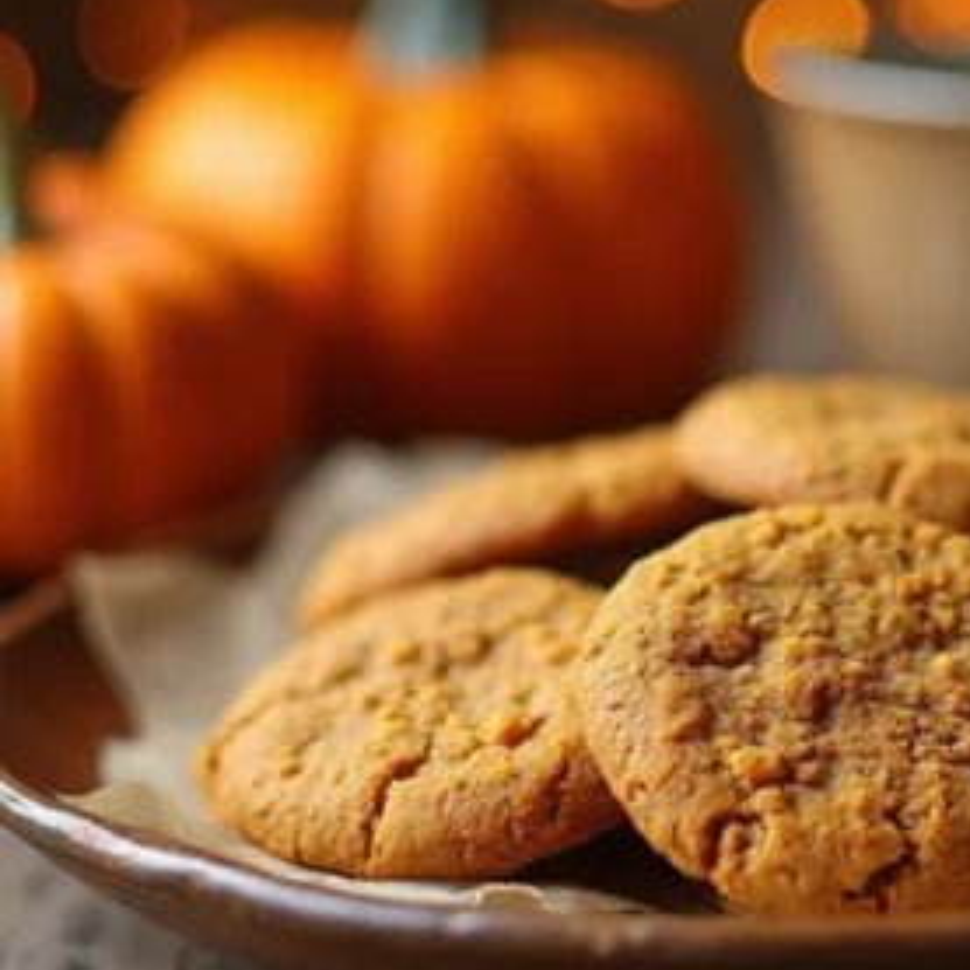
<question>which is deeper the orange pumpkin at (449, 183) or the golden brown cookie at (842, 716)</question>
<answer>The orange pumpkin</answer>
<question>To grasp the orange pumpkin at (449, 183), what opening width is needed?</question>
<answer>10.7 cm</answer>
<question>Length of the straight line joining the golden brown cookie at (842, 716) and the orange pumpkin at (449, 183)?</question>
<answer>29.1 cm</answer>
